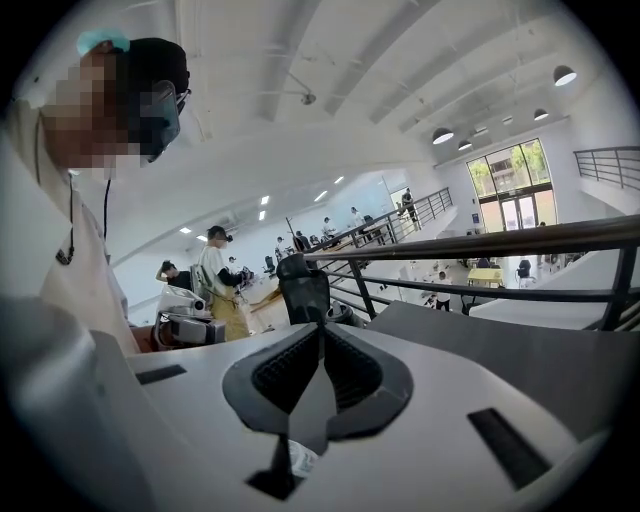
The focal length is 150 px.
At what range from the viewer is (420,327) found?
0.475m

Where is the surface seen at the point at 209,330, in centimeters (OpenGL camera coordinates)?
(-14.3, -9.9, -15.8)

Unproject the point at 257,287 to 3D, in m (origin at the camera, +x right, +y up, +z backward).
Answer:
(-0.739, -0.398, -1.696)

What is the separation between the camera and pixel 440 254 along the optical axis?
482mm

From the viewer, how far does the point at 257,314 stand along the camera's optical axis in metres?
1.459

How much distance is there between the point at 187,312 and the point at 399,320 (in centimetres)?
69.6

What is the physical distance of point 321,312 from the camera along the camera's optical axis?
98.8cm

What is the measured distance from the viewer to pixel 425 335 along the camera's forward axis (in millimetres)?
431

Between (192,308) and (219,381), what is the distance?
261 mm

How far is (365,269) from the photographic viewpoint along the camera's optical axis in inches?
119.50

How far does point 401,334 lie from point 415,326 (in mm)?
64

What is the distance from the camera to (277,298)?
1.548 metres

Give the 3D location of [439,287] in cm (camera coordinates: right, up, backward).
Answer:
(52.9, -14.9, -55.9)

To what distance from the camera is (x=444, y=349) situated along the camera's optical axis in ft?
1.118

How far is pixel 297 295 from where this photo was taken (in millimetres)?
1116
